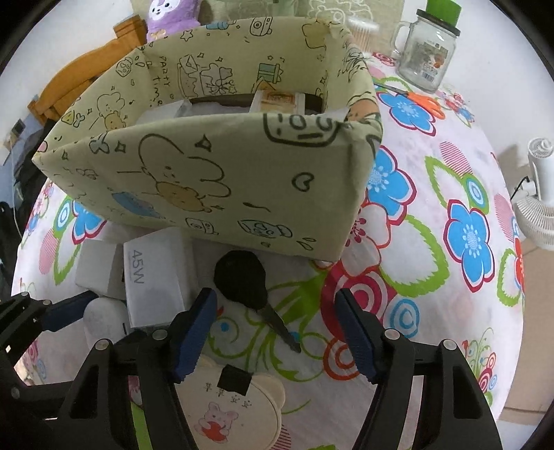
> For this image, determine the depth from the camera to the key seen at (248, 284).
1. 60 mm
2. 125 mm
2
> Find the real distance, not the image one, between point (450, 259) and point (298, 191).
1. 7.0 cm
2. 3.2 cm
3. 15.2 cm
3
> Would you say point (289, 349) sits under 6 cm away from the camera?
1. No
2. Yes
1
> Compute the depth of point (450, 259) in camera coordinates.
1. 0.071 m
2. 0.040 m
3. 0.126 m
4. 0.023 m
3
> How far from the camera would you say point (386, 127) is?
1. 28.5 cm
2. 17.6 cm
2
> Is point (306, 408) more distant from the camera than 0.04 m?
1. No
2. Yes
2
